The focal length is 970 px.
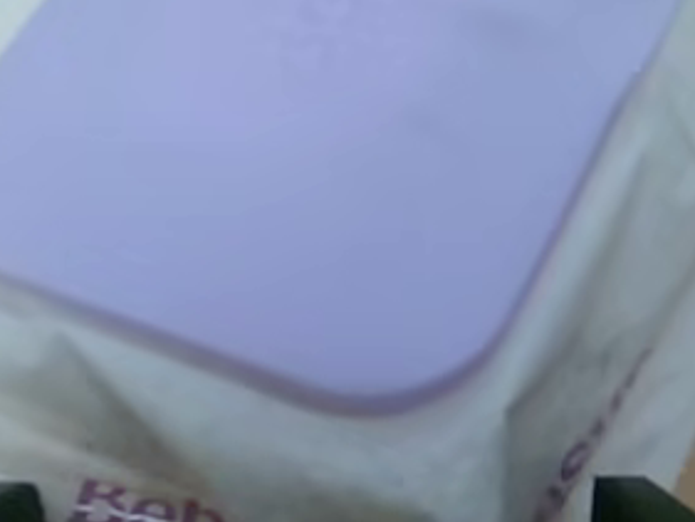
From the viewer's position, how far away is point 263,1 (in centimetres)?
10.6

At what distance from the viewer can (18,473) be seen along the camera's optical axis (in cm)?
10.5

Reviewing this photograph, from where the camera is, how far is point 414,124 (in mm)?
96

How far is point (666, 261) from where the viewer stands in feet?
0.38

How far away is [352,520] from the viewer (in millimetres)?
89

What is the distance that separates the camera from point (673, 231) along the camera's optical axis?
0.375ft

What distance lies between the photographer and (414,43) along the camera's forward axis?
10.0 cm

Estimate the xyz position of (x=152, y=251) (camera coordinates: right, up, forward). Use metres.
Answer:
(-0.018, 0.001, 0.093)

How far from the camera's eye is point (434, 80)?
0.322 feet

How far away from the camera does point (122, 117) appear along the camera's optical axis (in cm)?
10.1
